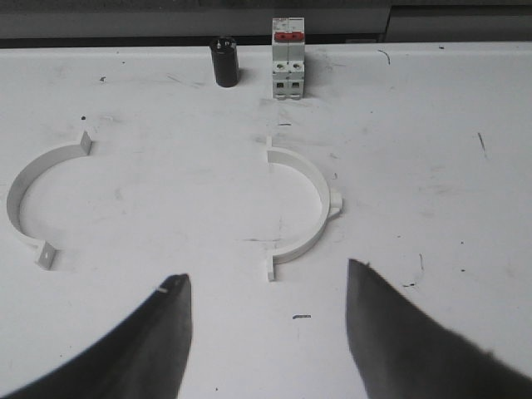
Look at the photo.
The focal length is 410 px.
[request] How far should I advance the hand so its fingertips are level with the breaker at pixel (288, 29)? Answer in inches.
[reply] Roughly 14.8 in.
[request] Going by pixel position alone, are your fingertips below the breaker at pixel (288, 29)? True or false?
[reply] True.
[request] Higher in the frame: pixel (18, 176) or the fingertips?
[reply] Pixel (18, 176).
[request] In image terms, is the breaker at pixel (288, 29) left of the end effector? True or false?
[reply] False.
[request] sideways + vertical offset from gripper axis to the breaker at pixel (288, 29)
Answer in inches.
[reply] 0.8 in to the right; 3.0 in up.
